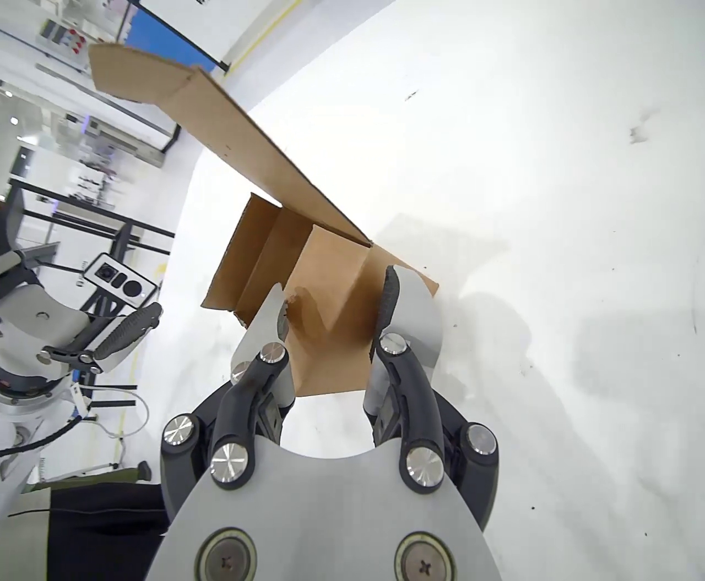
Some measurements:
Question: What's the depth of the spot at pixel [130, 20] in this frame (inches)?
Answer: 82.6

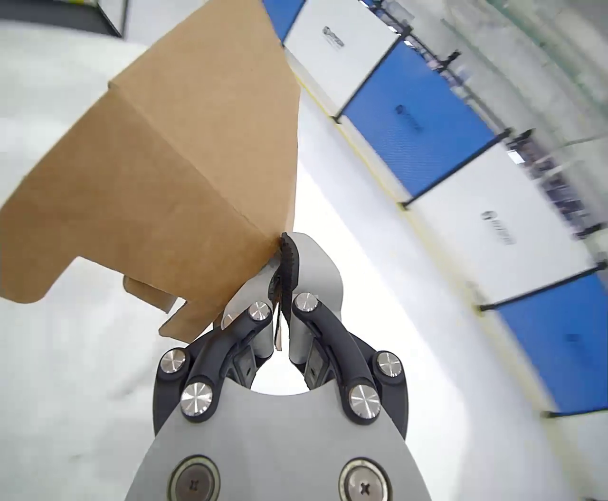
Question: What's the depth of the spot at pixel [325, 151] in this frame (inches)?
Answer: 89.5

